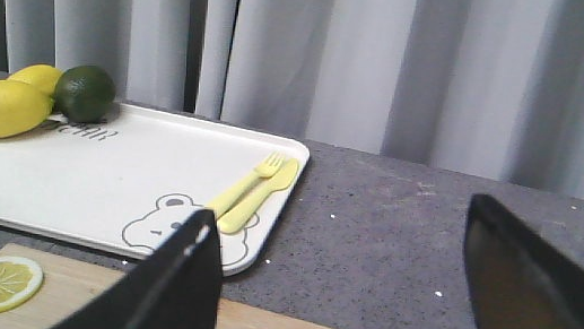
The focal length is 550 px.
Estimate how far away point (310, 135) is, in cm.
77.8
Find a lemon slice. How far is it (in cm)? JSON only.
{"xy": [9, 279], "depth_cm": 40.4}
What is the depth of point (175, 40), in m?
0.734
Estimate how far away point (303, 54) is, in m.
0.745
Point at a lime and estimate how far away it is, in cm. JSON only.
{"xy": [85, 92], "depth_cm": 64.8}
